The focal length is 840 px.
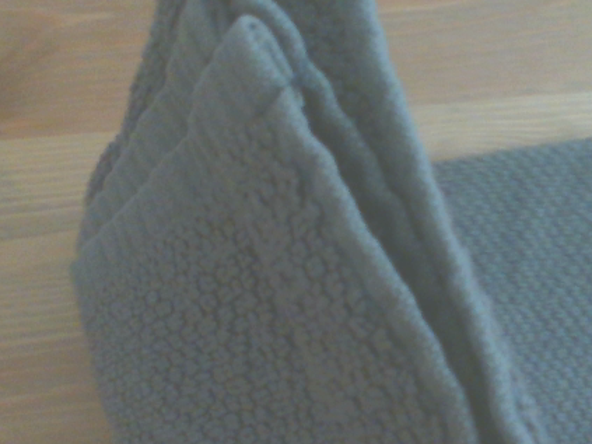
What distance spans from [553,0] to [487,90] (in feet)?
0.153

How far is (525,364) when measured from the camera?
11.73 inches

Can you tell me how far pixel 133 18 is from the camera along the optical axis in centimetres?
31.5

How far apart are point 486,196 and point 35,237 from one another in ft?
0.532

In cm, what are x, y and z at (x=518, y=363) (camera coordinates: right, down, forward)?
(7.9, 5.1, 29.8)

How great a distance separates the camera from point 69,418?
0.294 meters

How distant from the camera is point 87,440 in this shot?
0.294 meters

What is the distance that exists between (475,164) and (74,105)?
0.148 metres

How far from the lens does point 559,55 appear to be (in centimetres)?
33.2

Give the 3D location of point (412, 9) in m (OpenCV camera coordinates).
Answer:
(0.045, -0.082, 0.328)

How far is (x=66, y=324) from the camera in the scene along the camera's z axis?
0.977 feet

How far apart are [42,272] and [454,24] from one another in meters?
0.179

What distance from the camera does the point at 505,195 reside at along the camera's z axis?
0.312 metres

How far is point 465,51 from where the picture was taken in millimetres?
328

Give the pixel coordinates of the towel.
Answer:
(321, 356)
